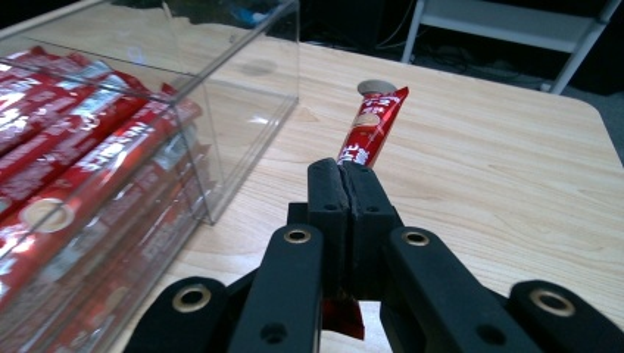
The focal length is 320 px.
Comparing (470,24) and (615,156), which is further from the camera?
(470,24)

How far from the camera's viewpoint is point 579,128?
0.348m

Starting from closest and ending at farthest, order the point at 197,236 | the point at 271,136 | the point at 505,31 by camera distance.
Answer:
the point at 197,236, the point at 271,136, the point at 505,31

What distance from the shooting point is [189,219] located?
0.729ft

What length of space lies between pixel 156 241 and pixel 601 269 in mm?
307

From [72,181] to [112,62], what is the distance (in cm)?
9.5

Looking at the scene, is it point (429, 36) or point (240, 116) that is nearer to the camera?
point (240, 116)

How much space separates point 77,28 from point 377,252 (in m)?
0.297

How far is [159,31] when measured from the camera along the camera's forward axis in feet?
1.077

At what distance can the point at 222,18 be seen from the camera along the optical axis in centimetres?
32.1

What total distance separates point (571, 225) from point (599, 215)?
0.104 feet

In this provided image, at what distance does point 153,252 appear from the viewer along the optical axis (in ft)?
0.640

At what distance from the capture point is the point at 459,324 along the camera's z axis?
0.160 ft

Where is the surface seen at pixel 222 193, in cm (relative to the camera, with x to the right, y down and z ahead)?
(-6.9, 1.3, 24.9)

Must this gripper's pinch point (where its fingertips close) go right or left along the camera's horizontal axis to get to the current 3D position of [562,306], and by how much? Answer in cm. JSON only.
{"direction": "right", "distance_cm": 3.5}

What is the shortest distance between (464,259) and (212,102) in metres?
0.205

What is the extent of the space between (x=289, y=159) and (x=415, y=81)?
0.216 metres

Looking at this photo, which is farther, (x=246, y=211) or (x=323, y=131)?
(x=323, y=131)

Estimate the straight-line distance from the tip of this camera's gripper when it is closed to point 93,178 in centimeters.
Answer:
11.5

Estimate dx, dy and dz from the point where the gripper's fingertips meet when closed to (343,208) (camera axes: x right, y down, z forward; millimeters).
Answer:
(-1, 2, -31)

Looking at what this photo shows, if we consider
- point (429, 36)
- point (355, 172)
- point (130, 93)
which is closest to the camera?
point (355, 172)

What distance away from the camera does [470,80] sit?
0.416 metres

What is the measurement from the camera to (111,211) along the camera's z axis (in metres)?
0.155

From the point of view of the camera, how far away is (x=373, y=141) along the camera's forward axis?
14.9cm

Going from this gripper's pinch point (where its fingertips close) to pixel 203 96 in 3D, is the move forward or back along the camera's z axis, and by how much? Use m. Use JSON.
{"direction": "forward", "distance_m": 0.076}

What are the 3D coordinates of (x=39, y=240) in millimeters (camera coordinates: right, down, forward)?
(-110, 26, 129)

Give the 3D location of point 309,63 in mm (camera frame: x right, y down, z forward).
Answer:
(-2, -151, 429)
